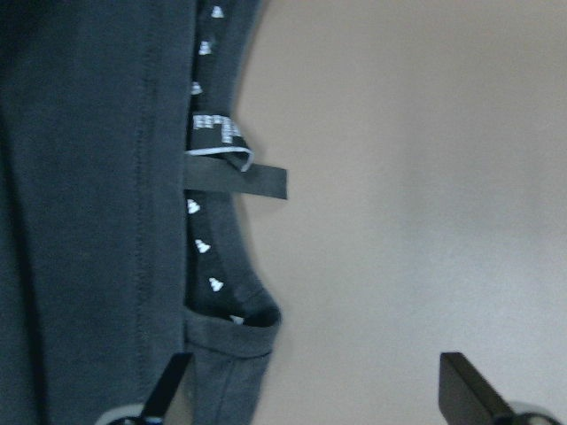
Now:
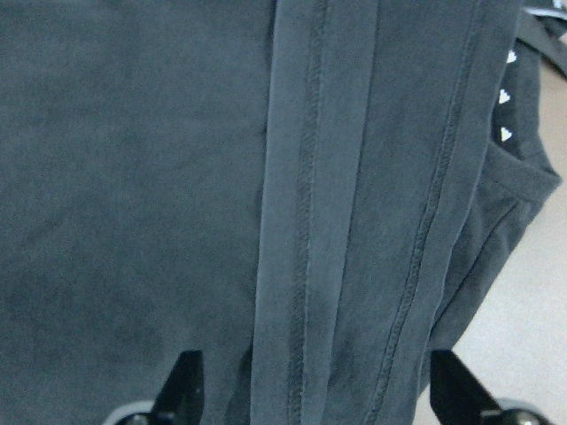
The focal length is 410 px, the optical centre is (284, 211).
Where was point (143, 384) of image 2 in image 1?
out of view
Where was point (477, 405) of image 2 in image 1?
on the gripper
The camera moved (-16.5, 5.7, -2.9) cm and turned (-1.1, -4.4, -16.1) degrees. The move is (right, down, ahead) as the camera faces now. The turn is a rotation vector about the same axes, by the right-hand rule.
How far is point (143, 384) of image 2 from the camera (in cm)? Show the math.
Same point in image 1: out of view, so can't triangulate
Depth ≈ 15.4 cm
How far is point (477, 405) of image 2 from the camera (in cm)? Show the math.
Same point in image 1: it moves with the camera, so can't triangulate
Depth ≈ 10.5 cm
